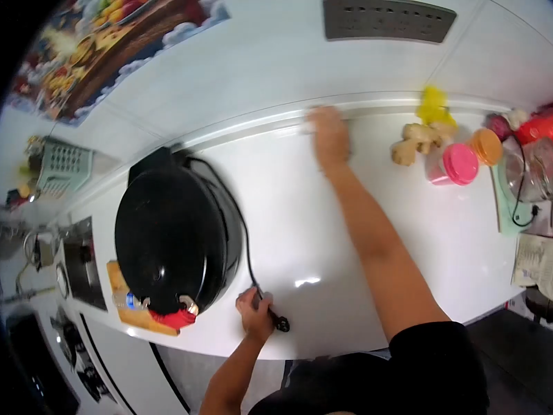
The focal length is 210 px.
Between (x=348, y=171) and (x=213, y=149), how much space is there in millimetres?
339

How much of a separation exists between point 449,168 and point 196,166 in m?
0.58

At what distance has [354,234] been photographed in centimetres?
35.1

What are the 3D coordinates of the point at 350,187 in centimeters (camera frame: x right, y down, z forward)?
(13.9, -3.8, 38.0)

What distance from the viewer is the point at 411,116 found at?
16.22 inches

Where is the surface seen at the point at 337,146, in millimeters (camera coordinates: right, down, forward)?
(118, -122, 395)

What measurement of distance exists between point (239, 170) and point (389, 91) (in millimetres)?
402

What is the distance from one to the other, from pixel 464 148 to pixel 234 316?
664mm

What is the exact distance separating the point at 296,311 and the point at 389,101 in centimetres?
52.1

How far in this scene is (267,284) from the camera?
1.552 feet

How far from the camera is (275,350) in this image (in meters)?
0.44

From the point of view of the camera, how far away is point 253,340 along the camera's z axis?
0.43 metres

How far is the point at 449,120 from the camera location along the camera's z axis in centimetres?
36.5

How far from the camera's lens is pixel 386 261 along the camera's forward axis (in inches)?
11.17

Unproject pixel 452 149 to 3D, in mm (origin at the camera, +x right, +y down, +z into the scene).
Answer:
(306, -109, 267)

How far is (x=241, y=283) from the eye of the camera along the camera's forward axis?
1.594 feet

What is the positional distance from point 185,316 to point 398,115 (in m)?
0.66

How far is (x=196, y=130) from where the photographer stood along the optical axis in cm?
46.7
